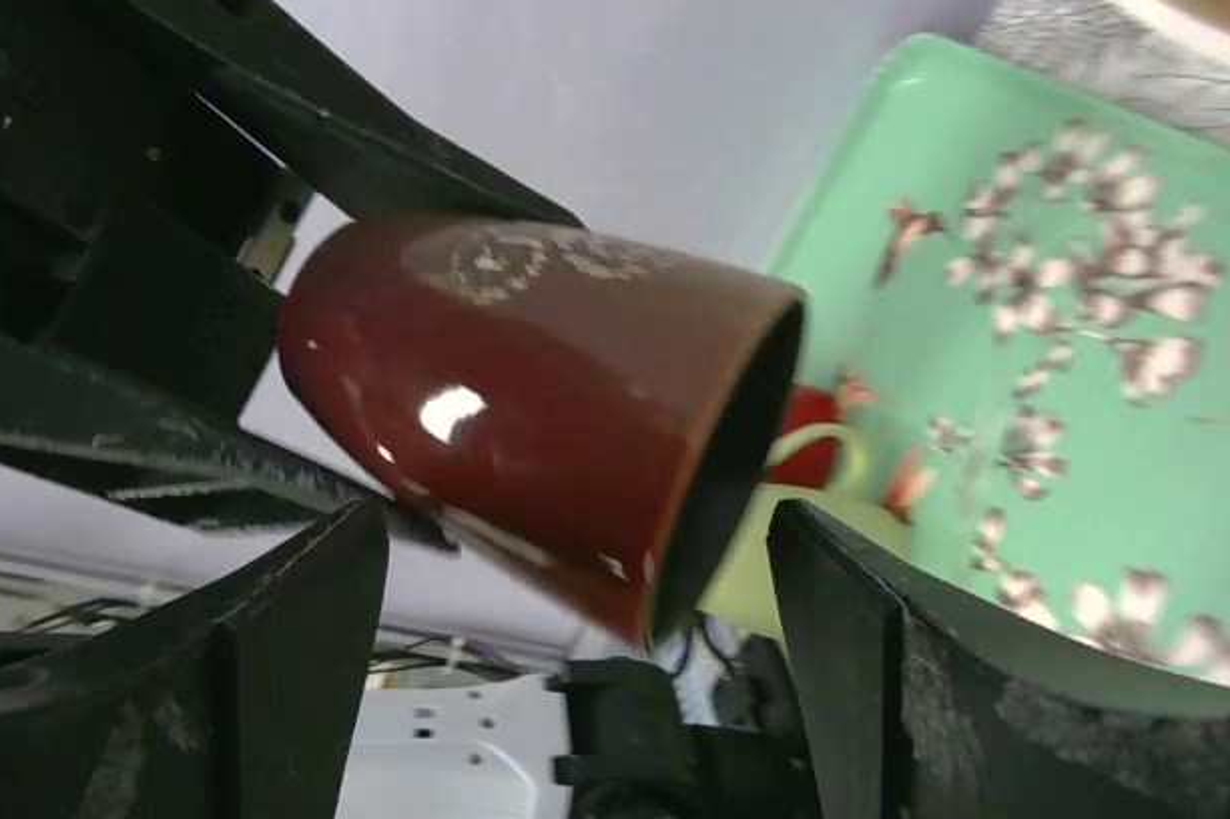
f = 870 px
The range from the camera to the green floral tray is thirty-seven centimetres.
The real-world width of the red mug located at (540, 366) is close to five centimetres.
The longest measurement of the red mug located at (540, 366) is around nine centimetres.
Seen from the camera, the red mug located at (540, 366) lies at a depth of thirteen centimetres.
